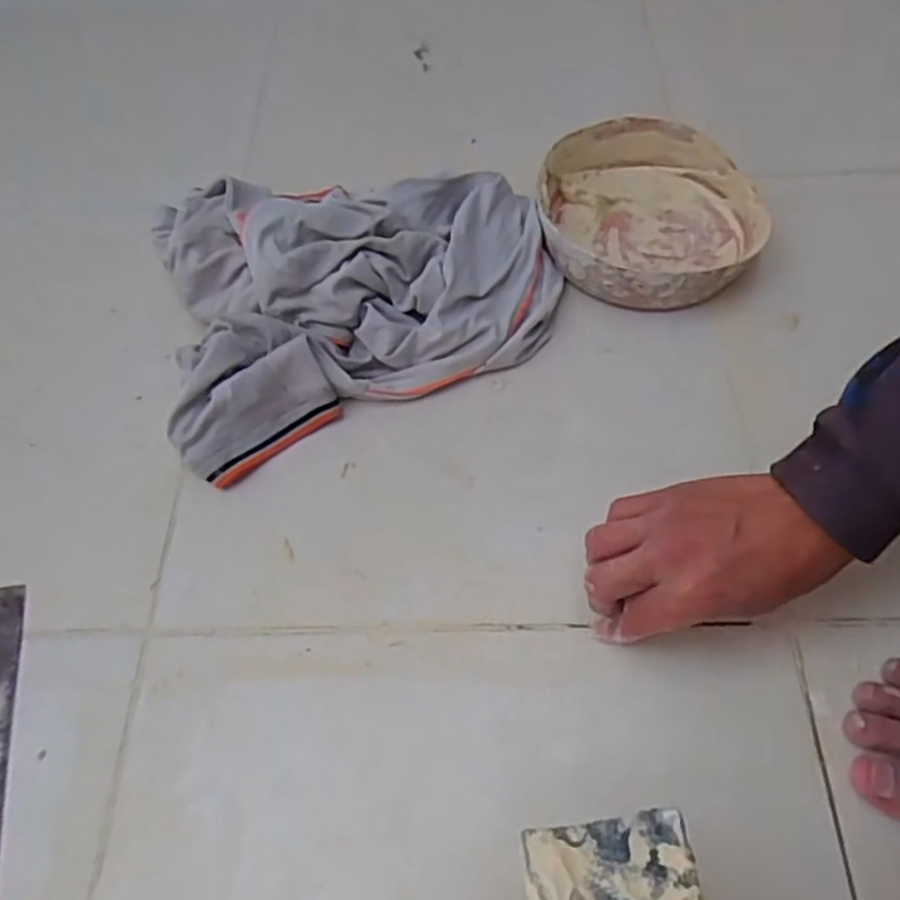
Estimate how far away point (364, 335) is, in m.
0.524
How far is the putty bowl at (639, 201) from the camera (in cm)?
60.7
